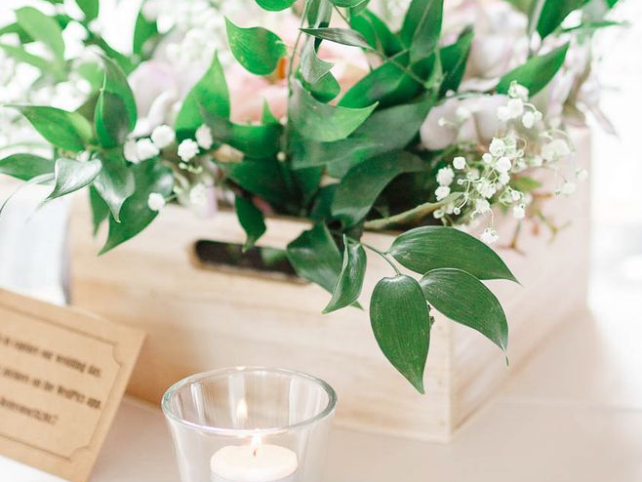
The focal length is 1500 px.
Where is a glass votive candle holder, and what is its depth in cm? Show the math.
Position in the image: (250, 437)
Edge pixels: (170, 429), (326, 441)
Apparent span = sqrt((326 - 170)^2 + (441 - 429)^2) = 156 px
Physical span: about 6.9 cm
Distance = focal length * physical span / apparent span = 1500 * 6.9 / 156 = 66.3 cm
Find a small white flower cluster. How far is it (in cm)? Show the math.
Position in the image: (503, 168)
Edge pixels: (441, 219), (546, 125)
Apparent span = sqrt((546 - 441)^2 + (219 - 125)^2) = 141 px
Physical span: about 6.6 cm
Distance = focal length * physical span / apparent span = 1500 * 6.6 / 141 = 70.2 cm
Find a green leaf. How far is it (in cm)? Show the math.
Position in the image: (448, 253)
Edge pixels: (393, 242), (511, 273)
Apparent span = sqrt((511 - 393)^2 + (273 - 242)^2) = 122 px
Physical span: about 5.3 cm
Distance = focal length * physical span / apparent span = 1500 * 5.3 / 122 = 65.2 cm
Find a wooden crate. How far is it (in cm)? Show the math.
Position in the image: (319, 340)
Edge pixels: (73, 301), (581, 308)
Apparent span = sqrt((581 - 73)^2 + (308 - 301)^2) = 508 px
Physical span: about 27.5 cm
Distance = focal length * physical span / apparent span = 1500 * 27.5 / 508 = 81.2 cm
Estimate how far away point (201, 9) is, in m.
0.875
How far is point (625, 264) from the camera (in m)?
1.053
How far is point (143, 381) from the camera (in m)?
0.844
